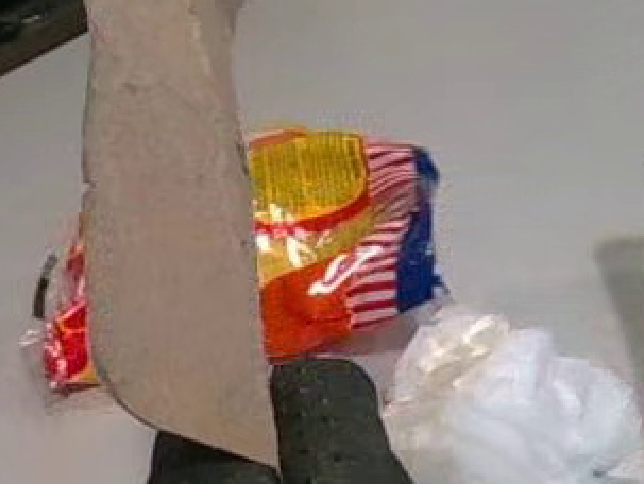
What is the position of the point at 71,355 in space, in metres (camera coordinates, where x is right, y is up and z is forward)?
(-0.074, -0.034, 0.245)

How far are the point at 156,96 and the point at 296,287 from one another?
0.145 meters

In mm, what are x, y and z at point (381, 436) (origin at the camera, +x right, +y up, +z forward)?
(5, -18, 79)

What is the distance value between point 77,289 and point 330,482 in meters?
0.213

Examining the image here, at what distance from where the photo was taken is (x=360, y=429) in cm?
7.8

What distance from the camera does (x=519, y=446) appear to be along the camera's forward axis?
157 millimetres

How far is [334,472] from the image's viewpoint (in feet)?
0.233

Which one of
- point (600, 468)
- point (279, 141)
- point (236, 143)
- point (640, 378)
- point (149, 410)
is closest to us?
point (149, 410)

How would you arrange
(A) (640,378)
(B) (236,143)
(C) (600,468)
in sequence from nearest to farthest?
1. (B) (236,143)
2. (C) (600,468)
3. (A) (640,378)

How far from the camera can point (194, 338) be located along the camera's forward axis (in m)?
0.078

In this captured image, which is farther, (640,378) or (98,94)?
(640,378)

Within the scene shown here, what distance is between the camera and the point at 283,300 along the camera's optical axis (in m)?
0.236

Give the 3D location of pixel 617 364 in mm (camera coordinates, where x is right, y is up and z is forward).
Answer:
(71, -31, 222)

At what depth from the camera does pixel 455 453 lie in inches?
6.43

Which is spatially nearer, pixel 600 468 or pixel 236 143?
pixel 236 143

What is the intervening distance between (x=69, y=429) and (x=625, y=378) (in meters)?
0.146

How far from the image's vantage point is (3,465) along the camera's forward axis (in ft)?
0.737

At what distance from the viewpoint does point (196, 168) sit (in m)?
0.090

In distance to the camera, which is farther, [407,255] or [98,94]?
[407,255]

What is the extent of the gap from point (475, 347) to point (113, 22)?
0.117 meters

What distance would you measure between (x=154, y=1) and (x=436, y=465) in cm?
10.2

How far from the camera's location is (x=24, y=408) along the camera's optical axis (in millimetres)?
246
